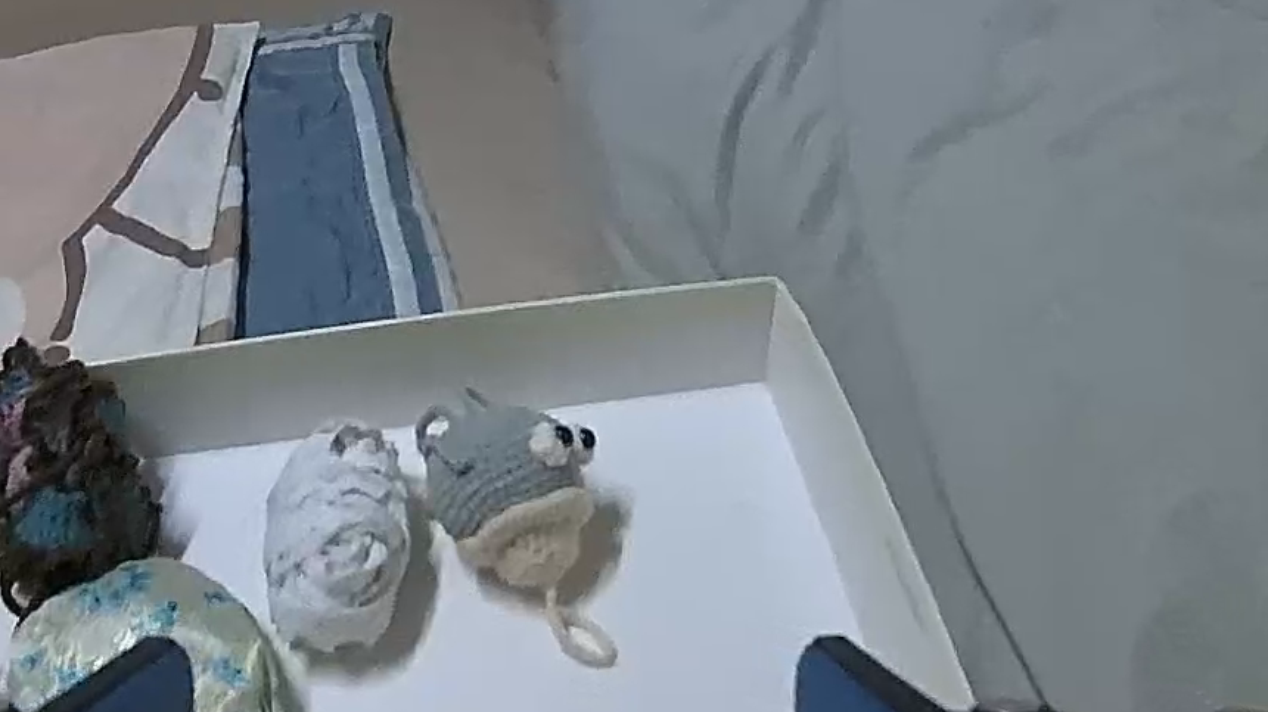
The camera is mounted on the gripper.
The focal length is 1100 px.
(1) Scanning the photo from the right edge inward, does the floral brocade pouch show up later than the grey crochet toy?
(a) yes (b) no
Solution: a
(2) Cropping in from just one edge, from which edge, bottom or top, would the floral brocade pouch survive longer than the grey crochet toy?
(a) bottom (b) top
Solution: b
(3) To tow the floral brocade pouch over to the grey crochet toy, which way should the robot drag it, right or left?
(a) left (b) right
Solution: b
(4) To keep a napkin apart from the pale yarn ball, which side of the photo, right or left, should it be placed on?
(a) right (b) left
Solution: a
